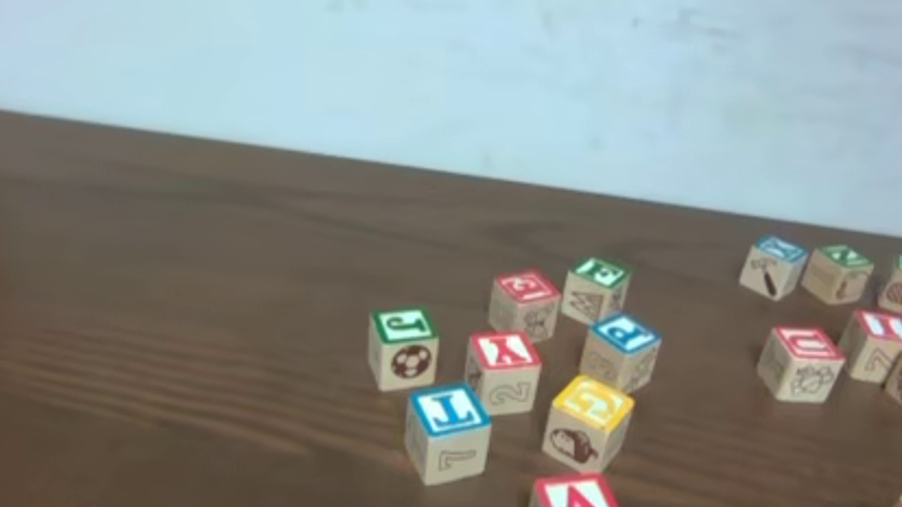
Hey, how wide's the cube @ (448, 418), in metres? I'd say 0.039 m.
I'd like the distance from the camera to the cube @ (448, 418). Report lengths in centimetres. I'd estimate 31.3 cm.
